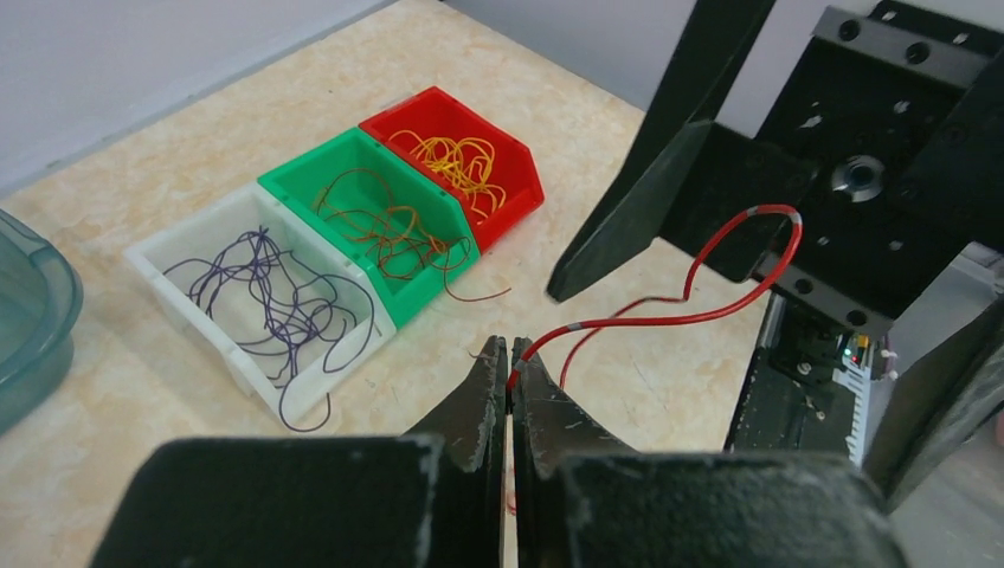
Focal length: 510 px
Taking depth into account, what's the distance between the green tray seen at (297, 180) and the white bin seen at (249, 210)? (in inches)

They're about 2.2 inches apart.

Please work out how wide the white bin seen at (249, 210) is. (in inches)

That'd be about 4.8 inches.

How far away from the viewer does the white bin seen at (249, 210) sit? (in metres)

0.453 metres or so.

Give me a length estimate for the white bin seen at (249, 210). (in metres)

Best guess, 0.185 metres.

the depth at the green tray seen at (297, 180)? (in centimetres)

The depth is 48.5 centimetres.

